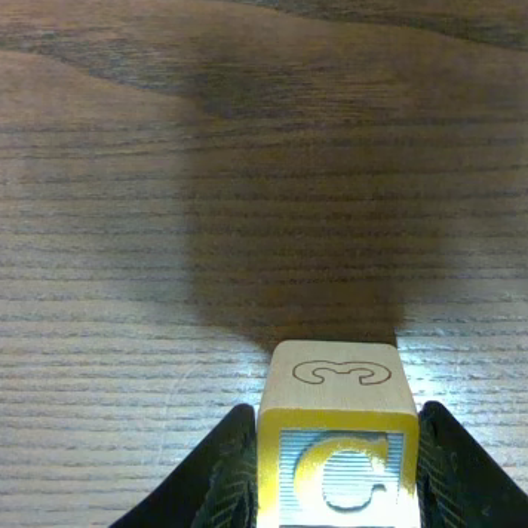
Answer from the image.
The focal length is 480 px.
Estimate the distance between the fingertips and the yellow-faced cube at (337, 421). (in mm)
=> It's 11 mm.
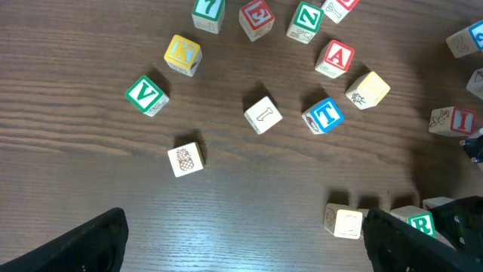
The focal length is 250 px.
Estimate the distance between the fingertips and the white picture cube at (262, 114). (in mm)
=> It's 183 mm.
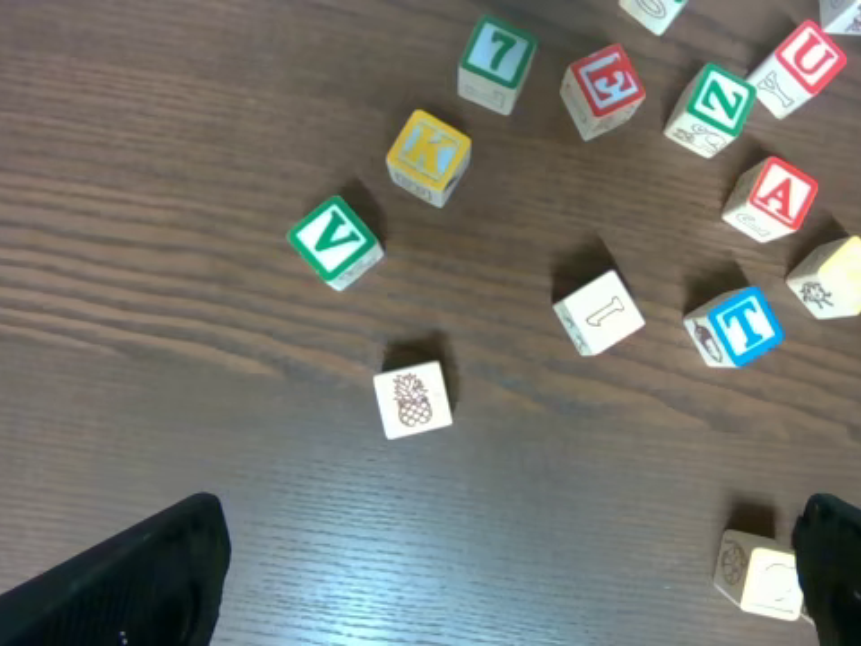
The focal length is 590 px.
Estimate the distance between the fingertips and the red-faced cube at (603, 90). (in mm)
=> It's 243 mm.
